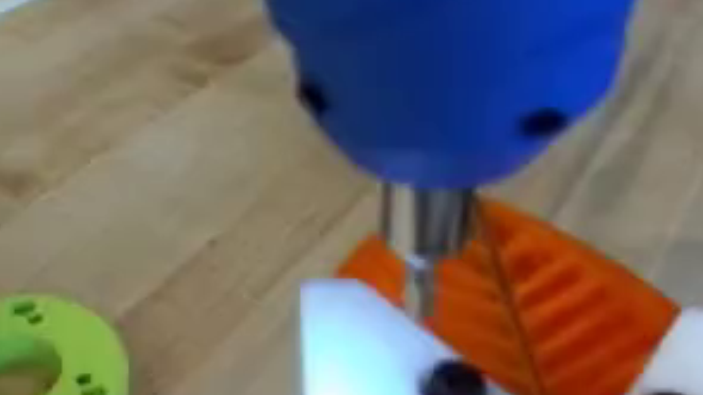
Relative to the camera, pixel (94, 24) sits at a depth of 60cm.
Relative to the camera, pixel (17, 179) sits at a depth of 45cm.
Relative to the camera, pixel (289, 203) sits at a depth of 46cm.
Relative to the camera, pixel (187, 13) sits at a depth of 63cm.
Relative to the camera, pixel (253, 17) sits at a depth of 64cm.
